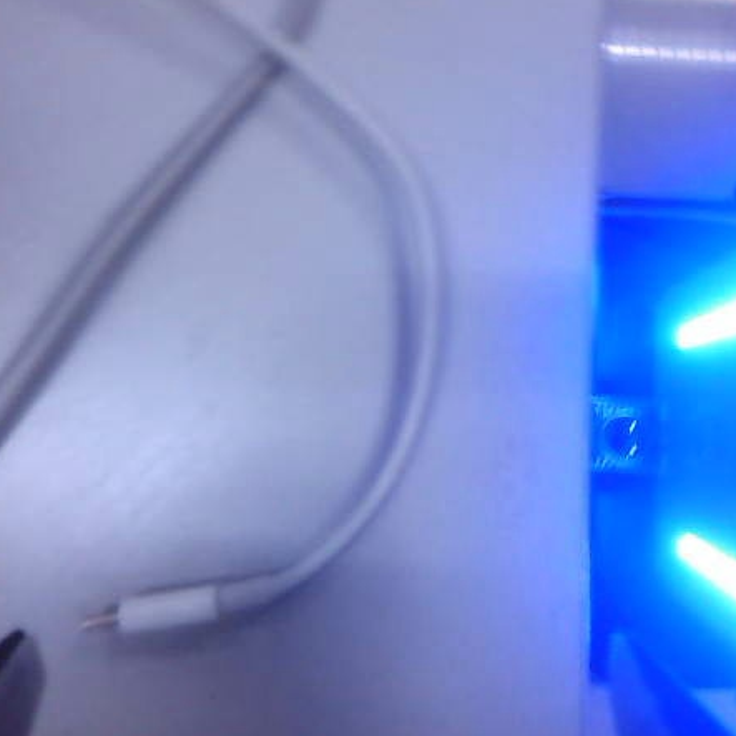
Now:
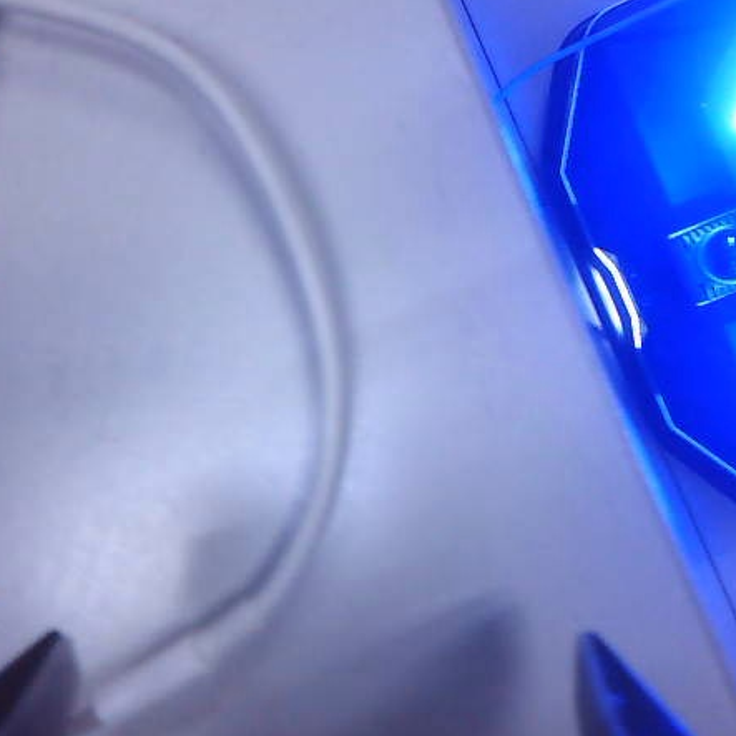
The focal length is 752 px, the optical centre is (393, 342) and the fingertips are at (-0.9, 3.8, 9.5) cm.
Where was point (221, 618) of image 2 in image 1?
[241, 581]
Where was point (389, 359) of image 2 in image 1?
[445, 449]
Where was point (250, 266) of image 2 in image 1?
[378, 338]
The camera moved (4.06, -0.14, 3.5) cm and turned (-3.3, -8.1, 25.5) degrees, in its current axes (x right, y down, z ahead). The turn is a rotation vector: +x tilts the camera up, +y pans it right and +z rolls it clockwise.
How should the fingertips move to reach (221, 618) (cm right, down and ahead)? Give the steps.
Same point in image 1: (241, 581)
Lens distortion: small
With the camera's turn undone = (241, 581) rotated by (3.3, 8.1, -25.5) degrees = (452, 551)
Shift in x = 452 - 221 = 231 px
Pixels from centre = 452 - 393 = 59 px
Depth = (focal length · move right - pixels from centre · move ahead) / shift = (752 · 4.06 - 59 · 3.5) / 231 = (3053.12 - 206.5) / 231 = 2846.62 / 231 = 12.3 cm
Right of the camera = (x - centre x) · depth / focal length = (221 - 393) · 12.3 / 752 = -2.8 cm
Down from the camera = (y - centre y) · depth / focal length = (618 - 342) · 12.3 / 752 = 4.5 cm
From the fingertips = (right, down, depth) - fingertips = (-2.8, 4.5, 12.3) - (-0.9, 3.8, 9.5) = (-1.9, 0.7, 2.8) cm
Between the fingers? no
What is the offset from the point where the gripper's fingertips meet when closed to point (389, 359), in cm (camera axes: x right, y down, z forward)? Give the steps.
Same point in image 1: (445, 449)
Lens distortion: small
With the camera's turn undone = (445, 449) rotated by (3.3, 8.1, -25.5) degrees = (582, 352)
Shift in x = 582 - 389 = 193 px
Pixels from centre = 582 - 393 = 189 px
Depth = (focal length · move right - pixels from centre · move ahead) / shift = (752 · 4.06 - 189 · 3.5) / 193 = (3053.12 - 661.5) / 193 = 2391.62 / 193 = 12.4 cm
Right of the camera = (x - centre x) · depth / focal length = (389 - 393) · 12.4 / 752 = -0.1 cm
Down from the camera = (y - centre y) · depth / focal length = (359 - 342) · 12.4 / 752 = 0.3 cm
From the fingertips = (right, down, depth) - fingertips = (-0.1, 0.3, 12.4) - (-0.9, 3.8, 9.5) = (0.8, -3.5, 2.9) cm
Between the fingers? no
